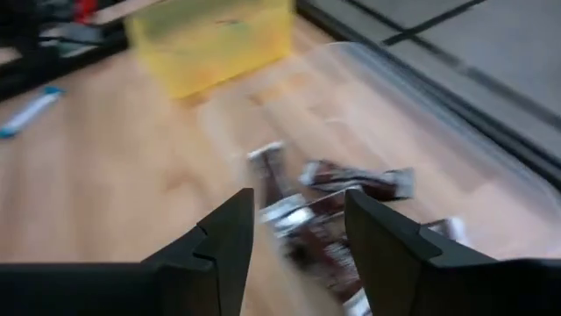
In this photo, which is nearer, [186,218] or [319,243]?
[319,243]

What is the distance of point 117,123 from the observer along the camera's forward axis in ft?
1.137

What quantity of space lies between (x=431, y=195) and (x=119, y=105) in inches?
14.54

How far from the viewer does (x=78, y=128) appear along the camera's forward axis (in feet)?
1.156

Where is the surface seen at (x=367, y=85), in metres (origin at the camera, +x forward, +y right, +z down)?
(0.320, 0.099, -0.079)

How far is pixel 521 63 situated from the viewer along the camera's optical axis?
1.469 metres

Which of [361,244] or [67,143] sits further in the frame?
[67,143]

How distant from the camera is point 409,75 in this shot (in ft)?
0.980

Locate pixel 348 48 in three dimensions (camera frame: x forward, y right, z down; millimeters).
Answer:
(360, 88, -135)

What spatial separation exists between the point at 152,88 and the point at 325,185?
27.7 cm

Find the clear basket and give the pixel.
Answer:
[421,132]

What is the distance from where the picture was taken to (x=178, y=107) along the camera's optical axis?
346 mm

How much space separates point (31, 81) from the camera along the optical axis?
41.4 centimetres

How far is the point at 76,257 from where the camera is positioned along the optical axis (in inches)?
9.72

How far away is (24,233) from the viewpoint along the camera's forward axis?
0.888ft

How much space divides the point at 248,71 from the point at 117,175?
0.195 metres

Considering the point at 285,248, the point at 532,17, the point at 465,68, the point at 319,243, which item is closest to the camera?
the point at 319,243

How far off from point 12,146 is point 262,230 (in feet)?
1.130
